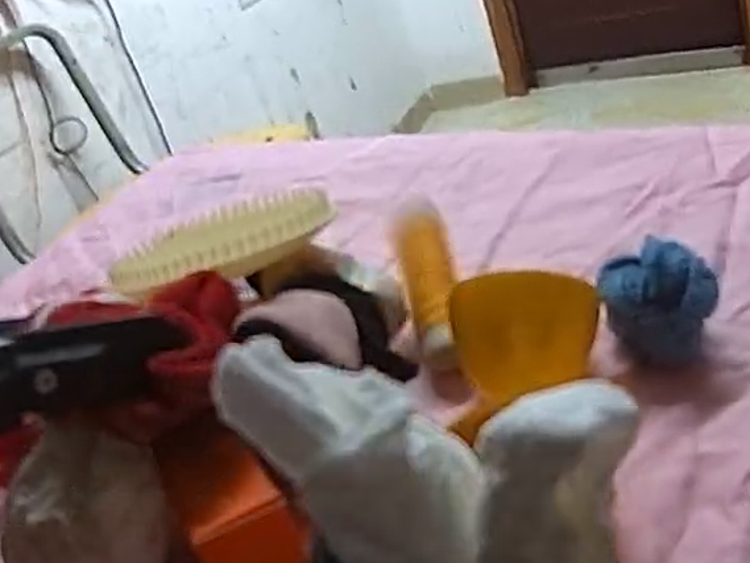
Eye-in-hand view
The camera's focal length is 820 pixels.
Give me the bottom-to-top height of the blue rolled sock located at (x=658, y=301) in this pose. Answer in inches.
Roughly 1 in
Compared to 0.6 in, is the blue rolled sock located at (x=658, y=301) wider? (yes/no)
Yes
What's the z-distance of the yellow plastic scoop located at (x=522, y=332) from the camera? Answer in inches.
Roughly 8 in
